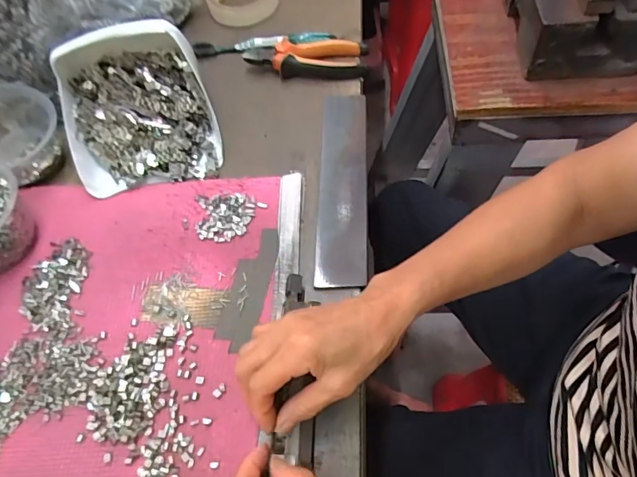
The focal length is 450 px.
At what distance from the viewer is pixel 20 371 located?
1.305 feet

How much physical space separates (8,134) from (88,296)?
26.0cm

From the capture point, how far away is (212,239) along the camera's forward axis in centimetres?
44.5

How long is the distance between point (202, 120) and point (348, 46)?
0.211 m

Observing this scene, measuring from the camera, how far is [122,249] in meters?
0.456

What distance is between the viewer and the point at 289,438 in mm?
335

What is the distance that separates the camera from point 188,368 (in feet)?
1.247

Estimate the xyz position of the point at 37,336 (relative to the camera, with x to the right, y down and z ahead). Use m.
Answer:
(-0.248, 0.088, 0.414)

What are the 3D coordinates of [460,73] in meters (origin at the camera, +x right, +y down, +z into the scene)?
(0.191, -0.221, 0.593)

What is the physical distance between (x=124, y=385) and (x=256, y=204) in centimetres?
20.1

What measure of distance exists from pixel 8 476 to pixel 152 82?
1.287ft

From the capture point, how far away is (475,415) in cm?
55.2

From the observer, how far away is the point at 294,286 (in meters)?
0.404

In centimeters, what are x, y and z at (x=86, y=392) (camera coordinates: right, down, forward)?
(-19.0, 12.8, 37.9)

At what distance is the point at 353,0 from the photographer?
2.149 ft

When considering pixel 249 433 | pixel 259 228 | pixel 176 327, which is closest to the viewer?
pixel 249 433

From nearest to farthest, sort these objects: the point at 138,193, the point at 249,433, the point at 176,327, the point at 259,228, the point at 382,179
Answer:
the point at 249,433, the point at 176,327, the point at 259,228, the point at 138,193, the point at 382,179

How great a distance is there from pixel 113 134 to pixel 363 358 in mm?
362

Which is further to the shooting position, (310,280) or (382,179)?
(382,179)

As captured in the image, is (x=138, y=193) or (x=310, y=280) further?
(x=138, y=193)

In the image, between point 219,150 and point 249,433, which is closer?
point 249,433

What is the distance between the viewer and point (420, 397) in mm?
980

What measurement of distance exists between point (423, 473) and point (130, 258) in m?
0.414
